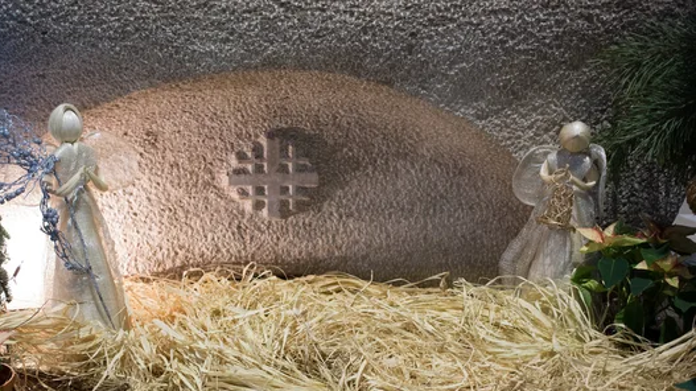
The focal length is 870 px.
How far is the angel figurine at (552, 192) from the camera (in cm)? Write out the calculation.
Endpoints: (567, 123), (542, 282)
True span ~ 31.2 cm
Span in pixels = sqrt((567 - 542)**2 + (282 - 123)**2) = 161 px
Distance from the camera = focal length * true span / span in pixels = 870 * 31.2 / 161 = 168.6 cm
